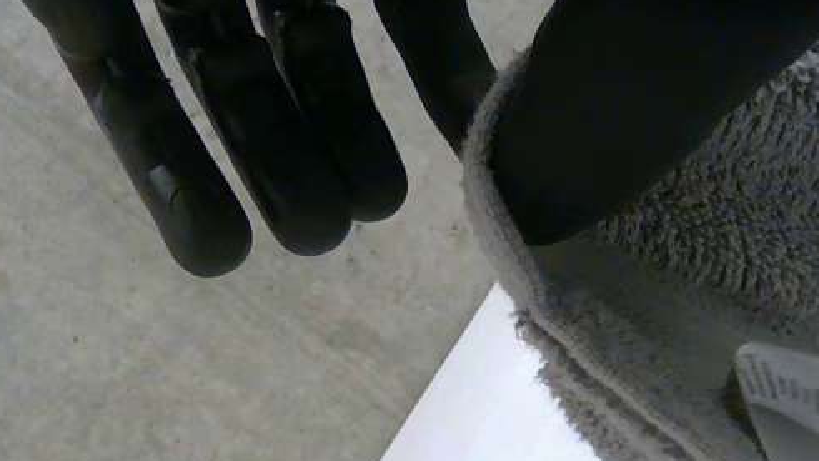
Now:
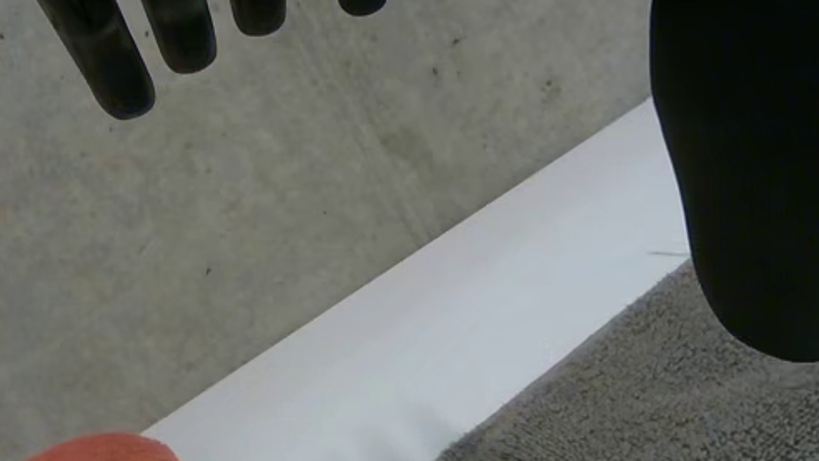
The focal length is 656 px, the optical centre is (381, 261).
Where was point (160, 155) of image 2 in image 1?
[125, 445]
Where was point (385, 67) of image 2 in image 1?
[305, 275]
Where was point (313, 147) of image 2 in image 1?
[267, 375]
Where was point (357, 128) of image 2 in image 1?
[300, 341]
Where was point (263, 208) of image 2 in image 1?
[241, 453]
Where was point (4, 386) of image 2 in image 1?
out of view
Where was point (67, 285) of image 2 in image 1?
out of view
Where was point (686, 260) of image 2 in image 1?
hidden
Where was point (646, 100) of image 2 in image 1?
hidden
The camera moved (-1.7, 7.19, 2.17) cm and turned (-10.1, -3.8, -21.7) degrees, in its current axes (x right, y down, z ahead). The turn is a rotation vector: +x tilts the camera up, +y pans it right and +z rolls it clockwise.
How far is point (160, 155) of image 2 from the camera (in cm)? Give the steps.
Same point in image 1: (125, 445)
Lens distortion: small
Without the rotation = (125, 445) rotated by (10.1, 3.8, 21.7) degrees = (151, 231)
Disparity in y = 231 - 155 = 76 px
Pixels from centre = 231 - 261 = -30 px
Depth = (focal length * move down - pixels from centre * move ahead) / disparity = (656 * 7.19 - (-30) * 2.17) / 76 = (4716.64 - (-65.1)) / 76 = 4781.74 / 76 = 62.9 cm
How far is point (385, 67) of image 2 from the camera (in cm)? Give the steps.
Same point in image 1: (305, 275)
Lens distortion: small
Without the rotation = (305, 275) rotated by (10.1, 3.8, 21.7) degrees = (369, 140)
Disparity in y = 140 - 67 = 73 px
Pixels from centre = 140 - 261 = -121 px
Depth = (focal length * move down - pixels from centre * move ahead) / disparity = (656 * 7.19 - (-121) * 2.17) / 73 = (4716.64 - (-262.57)) / 73 = 4979.21 / 73 = 68.2 cm
